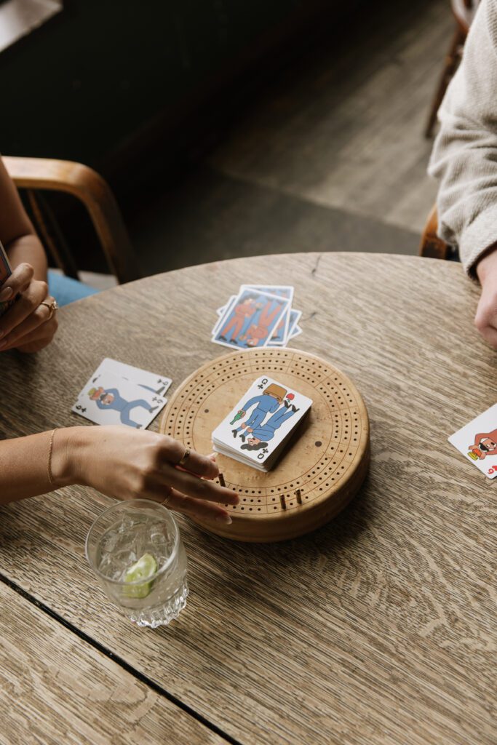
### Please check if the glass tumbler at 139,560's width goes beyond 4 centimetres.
Yes

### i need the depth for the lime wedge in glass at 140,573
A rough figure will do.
91 centimetres

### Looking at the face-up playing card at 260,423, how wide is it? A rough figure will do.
6 centimetres

